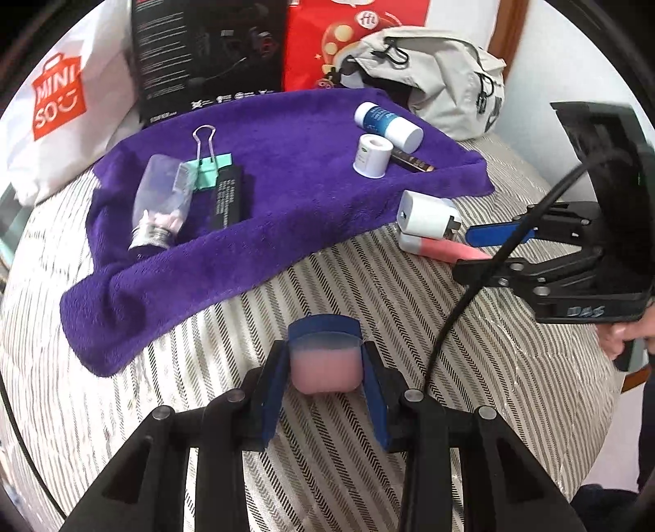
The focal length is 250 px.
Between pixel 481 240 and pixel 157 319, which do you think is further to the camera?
pixel 481 240

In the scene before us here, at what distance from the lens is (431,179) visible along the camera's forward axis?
16.7cm

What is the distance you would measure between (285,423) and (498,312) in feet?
0.53

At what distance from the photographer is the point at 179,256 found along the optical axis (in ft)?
0.35

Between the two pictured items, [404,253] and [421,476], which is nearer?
[421,476]

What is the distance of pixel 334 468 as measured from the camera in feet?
0.32

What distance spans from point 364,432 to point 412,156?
0.26 m

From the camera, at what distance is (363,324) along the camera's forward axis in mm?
138

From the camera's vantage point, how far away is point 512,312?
0.15 m

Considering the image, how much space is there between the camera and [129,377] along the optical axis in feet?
0.34

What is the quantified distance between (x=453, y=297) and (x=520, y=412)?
3.84 inches

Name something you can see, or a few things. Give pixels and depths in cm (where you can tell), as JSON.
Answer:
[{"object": "white shopping bag", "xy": [66, 111]}, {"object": "grey bag", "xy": [442, 77]}, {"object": "red package", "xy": [351, 41]}, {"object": "blue lid", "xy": [324, 326], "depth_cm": 11.5}, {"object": "green binder clip", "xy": [206, 170], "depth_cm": 17.0}, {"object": "clear bottle", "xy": [161, 205]}]

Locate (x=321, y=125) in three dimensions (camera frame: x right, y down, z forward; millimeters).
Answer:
(-2, -188, 255)

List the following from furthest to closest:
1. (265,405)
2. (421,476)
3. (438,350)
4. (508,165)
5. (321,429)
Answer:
(508,165) > (438,350) > (321,429) > (265,405) > (421,476)

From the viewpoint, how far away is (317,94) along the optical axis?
252 millimetres

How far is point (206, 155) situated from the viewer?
0.667 ft

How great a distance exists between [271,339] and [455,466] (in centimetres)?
12.6

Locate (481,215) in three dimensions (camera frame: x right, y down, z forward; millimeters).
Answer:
(156, -68, 208)
